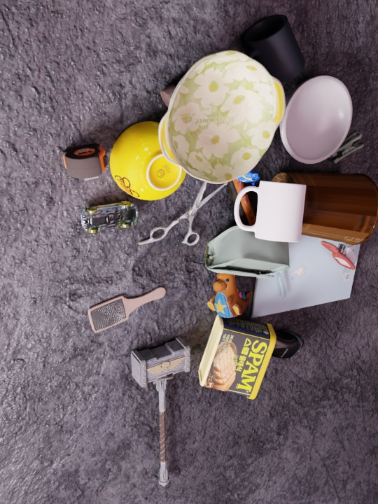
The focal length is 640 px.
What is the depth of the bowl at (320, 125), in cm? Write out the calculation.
Endpoints: (316, 76), (316, 163)
Real span ≈ 14.8 cm
Span in pixels = 163 - 76 = 87 px
Distance from the camera = focal length * real span / span in pixels = 640 * 14.8 / 87 = 108.9 cm
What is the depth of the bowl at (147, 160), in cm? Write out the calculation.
Endpoints: (125, 129), (163, 198)
Real span ≈ 11.7 cm
Span in pixels = sqrt((163 - 125)^2 + (198 - 129)^2) = 79 px
Distance from the camera = focal length * real span / span in pixels = 640 * 11.7 / 79 = 94.8 cm
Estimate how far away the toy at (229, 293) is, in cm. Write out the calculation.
Endpoints: (234, 275), (222, 317)
Real span ≈ 7.9 cm
Span in pixels = sqrt((234 - 222)^2 + (317 - 275)^2) = 44 px
Distance from the camera = focal length * real span / span in pixels = 640 * 7.9 / 44 = 114.9 cm
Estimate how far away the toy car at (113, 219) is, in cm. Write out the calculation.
Endpoints: (80, 222), (138, 212)
Real span ≈ 8.8 cm
Span in pixels = sqrt((138 - 80)^2 + (222 - 212)^2) = 59 px
Distance from the camera = focal length * real span / span in pixels = 640 * 8.8 / 59 = 95.5 cm
